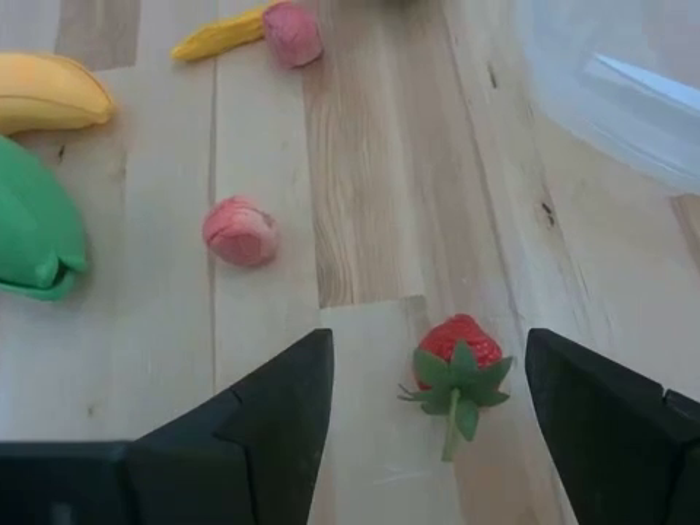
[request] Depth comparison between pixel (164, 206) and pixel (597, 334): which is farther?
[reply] Pixel (164, 206)
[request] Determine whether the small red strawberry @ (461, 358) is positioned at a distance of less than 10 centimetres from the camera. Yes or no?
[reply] No
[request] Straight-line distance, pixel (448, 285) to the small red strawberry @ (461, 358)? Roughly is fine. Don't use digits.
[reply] Five centimetres
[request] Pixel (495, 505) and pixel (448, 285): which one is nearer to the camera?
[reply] Pixel (495, 505)
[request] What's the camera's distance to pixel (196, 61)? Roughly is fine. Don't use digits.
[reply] Twenty-five centimetres
